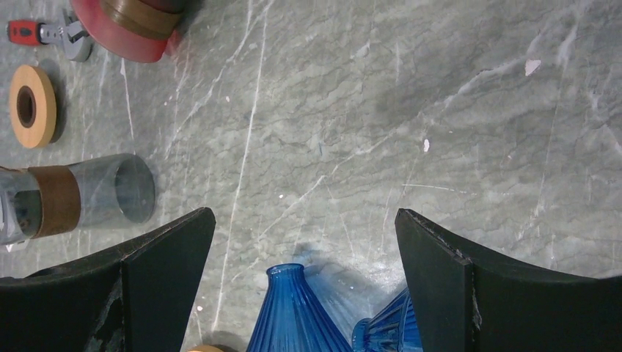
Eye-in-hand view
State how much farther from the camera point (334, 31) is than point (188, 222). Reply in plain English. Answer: Point (334, 31) is more remote from the camera than point (188, 222) by 0.12 m.
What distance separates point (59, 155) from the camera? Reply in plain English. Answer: Measured from the camera, point (59, 155) is 0.48 m away.
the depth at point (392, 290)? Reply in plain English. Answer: Point (392, 290) has a depth from the camera of 0.24 m.
